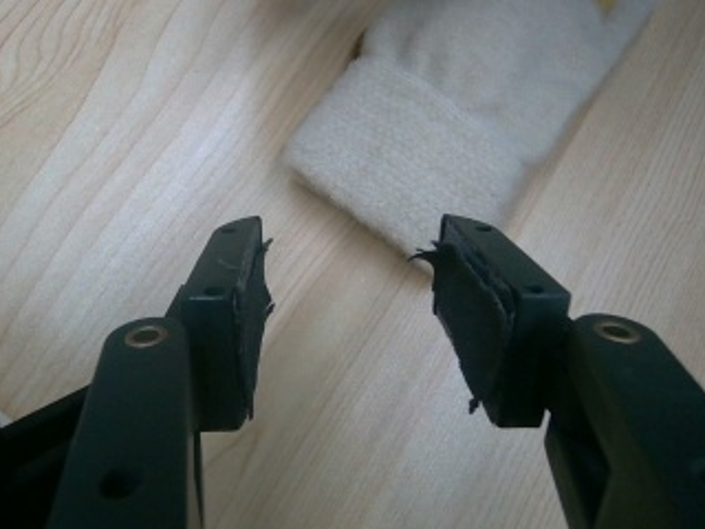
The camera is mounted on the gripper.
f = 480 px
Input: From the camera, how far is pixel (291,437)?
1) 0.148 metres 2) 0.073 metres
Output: 1
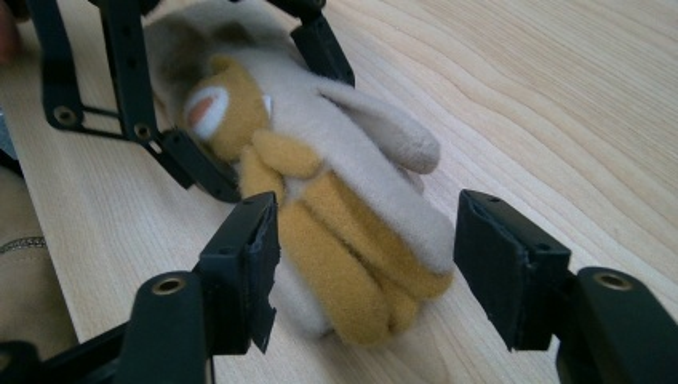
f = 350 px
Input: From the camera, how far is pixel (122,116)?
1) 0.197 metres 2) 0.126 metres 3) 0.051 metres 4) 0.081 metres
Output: 2
